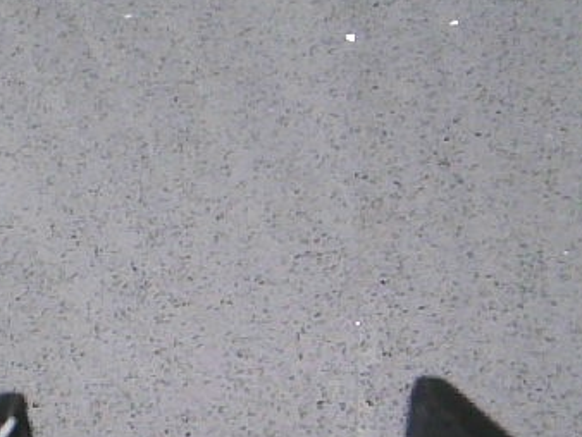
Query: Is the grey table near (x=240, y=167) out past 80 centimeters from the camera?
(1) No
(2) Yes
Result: 1
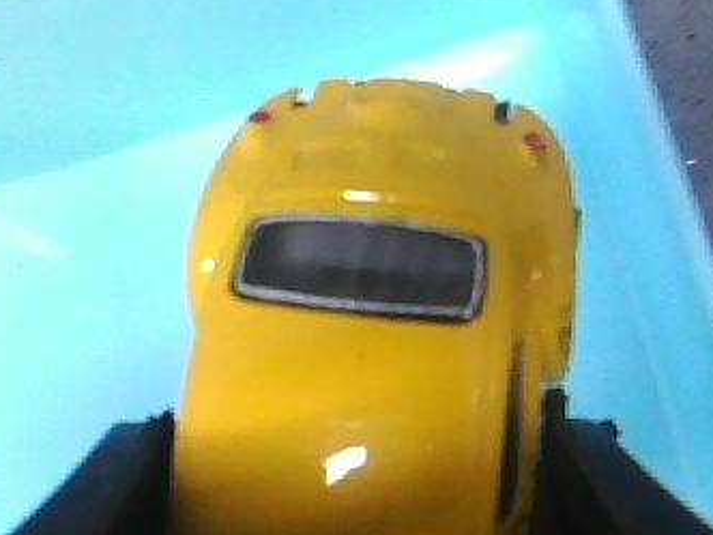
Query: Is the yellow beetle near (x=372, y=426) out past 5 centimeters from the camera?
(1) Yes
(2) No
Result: 1
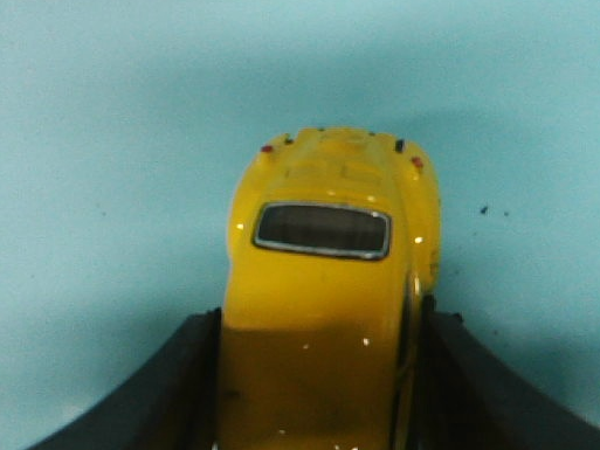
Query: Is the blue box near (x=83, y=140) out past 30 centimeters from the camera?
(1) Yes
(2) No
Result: 2
